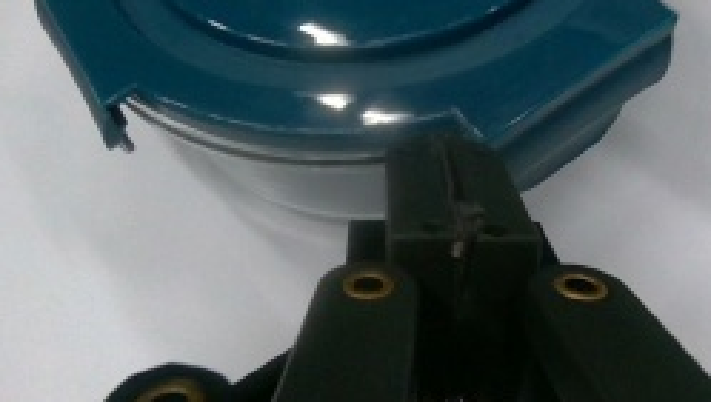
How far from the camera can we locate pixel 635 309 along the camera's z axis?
0.228 feet

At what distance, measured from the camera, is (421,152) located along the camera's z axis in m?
0.094

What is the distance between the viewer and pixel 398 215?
0.267 ft

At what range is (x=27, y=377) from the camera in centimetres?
16.8

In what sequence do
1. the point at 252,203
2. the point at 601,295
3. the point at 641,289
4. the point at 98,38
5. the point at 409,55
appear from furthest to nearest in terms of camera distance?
the point at 252,203 → the point at 641,289 → the point at 98,38 → the point at 409,55 → the point at 601,295

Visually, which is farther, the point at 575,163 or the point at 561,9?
the point at 575,163

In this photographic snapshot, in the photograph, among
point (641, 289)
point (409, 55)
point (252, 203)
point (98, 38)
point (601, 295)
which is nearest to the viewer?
point (601, 295)

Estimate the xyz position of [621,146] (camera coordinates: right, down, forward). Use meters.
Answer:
(0.080, -0.016, 0.182)

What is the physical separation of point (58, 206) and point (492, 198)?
0.510ft

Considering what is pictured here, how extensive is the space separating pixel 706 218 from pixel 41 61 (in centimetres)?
22.5

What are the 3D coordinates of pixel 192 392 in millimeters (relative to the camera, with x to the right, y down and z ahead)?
(-16, 19, 63)

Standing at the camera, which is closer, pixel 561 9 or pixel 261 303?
pixel 561 9

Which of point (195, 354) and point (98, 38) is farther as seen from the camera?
point (195, 354)

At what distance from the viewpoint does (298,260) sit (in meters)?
0.176

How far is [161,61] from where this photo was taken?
0.129 metres

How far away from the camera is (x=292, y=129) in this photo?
120mm

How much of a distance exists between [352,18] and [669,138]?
111 millimetres

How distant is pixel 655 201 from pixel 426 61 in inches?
3.98

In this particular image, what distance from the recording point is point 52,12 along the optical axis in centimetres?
13.8

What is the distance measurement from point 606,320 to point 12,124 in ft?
0.679

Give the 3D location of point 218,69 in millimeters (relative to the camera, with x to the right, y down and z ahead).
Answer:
(-28, -27, 129)

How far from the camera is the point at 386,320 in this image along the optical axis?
2.70 inches
